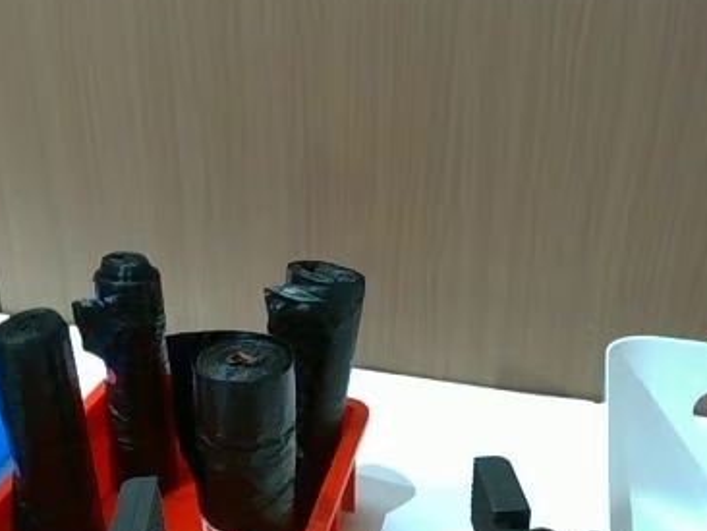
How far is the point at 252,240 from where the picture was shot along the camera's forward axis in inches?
25.20

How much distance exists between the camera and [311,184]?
1.994 feet

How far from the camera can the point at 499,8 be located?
0.523m

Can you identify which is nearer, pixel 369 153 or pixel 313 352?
pixel 313 352

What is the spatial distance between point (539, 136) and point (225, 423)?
33.1 centimetres

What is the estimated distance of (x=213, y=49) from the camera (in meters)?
0.585

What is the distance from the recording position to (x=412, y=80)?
55.7cm

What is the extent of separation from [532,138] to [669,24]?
112mm

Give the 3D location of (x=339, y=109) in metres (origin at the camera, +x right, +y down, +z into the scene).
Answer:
(-0.012, -0.119, 0.579)

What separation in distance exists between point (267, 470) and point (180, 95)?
0.365m

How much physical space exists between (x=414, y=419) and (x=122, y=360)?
0.792 ft

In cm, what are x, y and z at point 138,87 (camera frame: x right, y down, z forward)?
(-17.7, -14.7, 61.3)

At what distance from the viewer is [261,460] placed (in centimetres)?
33.9

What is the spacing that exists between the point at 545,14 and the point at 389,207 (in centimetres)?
18.0

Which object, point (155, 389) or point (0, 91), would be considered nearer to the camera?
point (155, 389)

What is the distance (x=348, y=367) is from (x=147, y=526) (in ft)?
0.988

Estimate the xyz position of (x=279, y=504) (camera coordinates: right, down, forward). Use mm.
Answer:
(-35, 112, 356)

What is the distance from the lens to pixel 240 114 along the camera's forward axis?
1.969ft

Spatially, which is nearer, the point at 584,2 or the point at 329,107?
the point at 584,2

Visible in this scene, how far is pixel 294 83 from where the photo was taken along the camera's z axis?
1.901ft

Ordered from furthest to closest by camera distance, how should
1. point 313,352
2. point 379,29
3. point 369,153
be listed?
point 369,153, point 379,29, point 313,352

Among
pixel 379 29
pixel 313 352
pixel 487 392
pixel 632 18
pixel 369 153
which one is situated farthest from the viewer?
pixel 487 392

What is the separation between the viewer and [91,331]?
44.1 centimetres
